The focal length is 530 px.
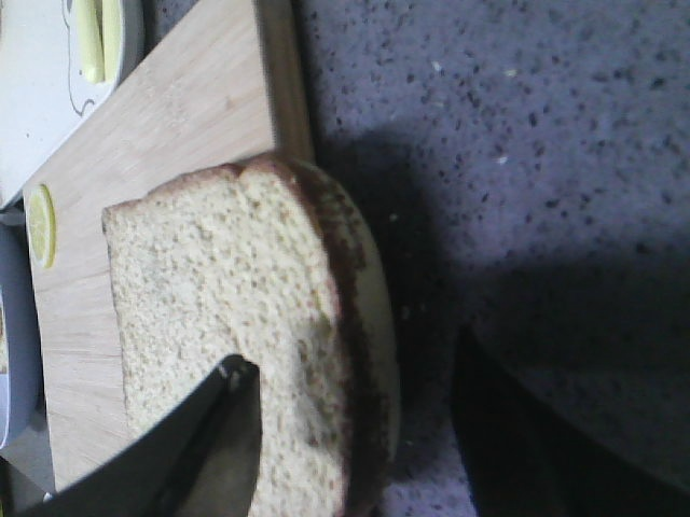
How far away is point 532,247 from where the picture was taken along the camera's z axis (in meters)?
0.125

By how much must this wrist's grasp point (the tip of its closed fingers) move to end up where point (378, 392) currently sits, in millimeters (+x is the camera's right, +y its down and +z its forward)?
(6, 3, 10)

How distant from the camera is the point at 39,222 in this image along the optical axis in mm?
364

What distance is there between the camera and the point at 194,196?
0.562 ft

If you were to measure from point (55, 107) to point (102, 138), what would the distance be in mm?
136

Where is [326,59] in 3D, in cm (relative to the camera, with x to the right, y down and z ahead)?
(-0.5, -6.0, 17.3)

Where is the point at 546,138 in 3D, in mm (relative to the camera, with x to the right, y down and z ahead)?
(46, -24, 121)

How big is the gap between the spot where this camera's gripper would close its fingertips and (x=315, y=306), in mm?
24

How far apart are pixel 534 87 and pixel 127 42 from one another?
0.214 metres

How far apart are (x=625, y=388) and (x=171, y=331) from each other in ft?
0.476

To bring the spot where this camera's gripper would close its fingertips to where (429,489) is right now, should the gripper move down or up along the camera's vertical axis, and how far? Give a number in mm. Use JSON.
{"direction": "down", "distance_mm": 37}

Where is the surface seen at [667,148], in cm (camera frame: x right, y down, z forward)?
(6.3, -1.9, 10.3)

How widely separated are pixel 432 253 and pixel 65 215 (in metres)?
0.271

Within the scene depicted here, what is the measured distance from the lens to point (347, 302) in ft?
0.408

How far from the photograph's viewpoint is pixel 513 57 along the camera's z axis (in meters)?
0.126

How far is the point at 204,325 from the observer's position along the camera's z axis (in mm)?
174

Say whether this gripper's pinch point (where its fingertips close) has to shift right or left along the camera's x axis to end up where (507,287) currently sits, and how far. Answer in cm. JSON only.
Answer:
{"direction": "right", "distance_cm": 3.7}

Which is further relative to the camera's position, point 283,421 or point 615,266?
point 283,421

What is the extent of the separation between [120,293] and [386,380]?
143 mm

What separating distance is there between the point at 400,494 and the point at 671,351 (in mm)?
89

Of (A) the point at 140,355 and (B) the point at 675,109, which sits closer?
(B) the point at 675,109

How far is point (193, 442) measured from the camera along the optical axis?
0.261ft

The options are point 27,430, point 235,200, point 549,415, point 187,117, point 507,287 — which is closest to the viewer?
point 549,415

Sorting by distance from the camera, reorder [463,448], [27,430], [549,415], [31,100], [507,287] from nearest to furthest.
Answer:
1. [549,415]
2. [463,448]
3. [507,287]
4. [31,100]
5. [27,430]

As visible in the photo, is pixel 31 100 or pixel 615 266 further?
pixel 31 100

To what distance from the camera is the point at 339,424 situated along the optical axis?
0.127 metres

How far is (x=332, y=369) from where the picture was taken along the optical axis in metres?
0.127
